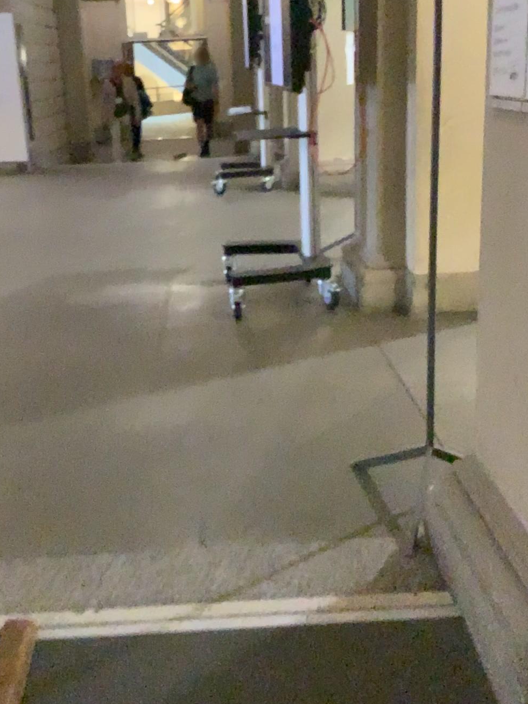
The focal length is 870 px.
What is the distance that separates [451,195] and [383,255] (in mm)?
754

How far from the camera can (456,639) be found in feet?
6.64

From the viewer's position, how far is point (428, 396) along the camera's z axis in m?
2.59

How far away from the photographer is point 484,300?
211 centimetres

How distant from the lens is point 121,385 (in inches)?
140

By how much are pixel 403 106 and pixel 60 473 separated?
242cm

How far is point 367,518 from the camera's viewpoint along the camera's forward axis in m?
2.51

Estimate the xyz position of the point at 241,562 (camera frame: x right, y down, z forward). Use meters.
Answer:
(-0.06, 0.55, 2.32)

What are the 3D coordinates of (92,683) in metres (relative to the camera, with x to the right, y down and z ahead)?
(-0.37, 0.71, 1.91)

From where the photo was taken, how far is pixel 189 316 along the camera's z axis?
4368mm

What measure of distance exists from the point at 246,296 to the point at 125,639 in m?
2.78

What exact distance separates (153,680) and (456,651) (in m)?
0.66

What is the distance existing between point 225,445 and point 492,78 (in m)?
1.57

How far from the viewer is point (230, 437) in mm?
3051

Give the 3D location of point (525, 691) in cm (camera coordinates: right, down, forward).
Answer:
(50, 65, 176)

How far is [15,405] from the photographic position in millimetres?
3394

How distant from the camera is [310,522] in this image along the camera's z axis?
2.50m
